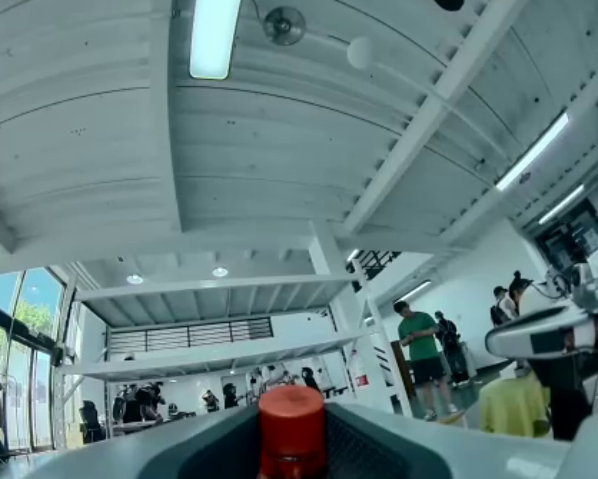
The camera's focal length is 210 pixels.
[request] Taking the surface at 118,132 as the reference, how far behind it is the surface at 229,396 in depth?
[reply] 98 centimeters
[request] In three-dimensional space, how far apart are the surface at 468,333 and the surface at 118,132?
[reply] 571 centimeters
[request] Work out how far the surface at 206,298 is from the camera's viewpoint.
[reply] 127 centimeters
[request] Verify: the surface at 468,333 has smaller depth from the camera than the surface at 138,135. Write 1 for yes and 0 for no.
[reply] 0
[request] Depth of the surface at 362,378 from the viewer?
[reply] 129 centimeters
